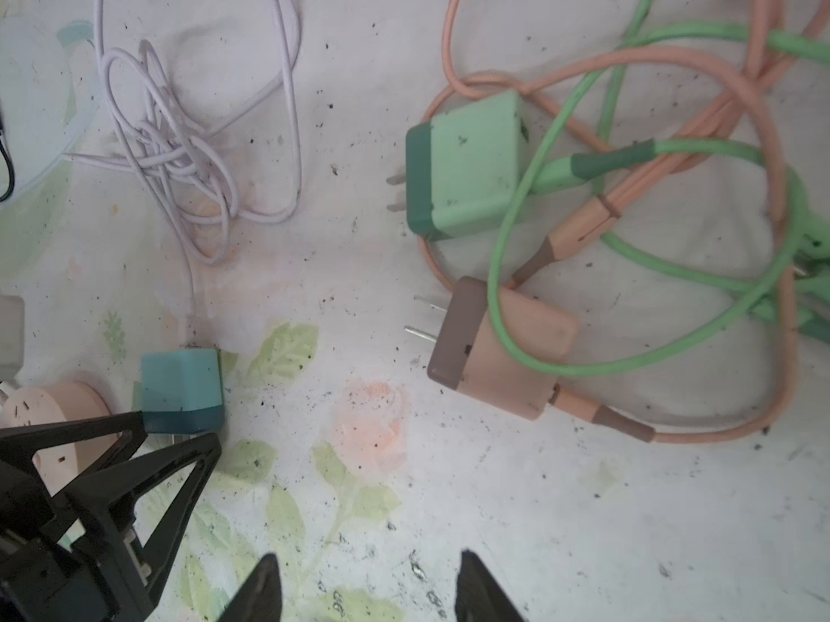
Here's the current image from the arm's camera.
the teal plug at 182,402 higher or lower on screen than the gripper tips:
Higher
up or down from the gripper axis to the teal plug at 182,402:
Down
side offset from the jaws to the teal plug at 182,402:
Left: 0.104 meters
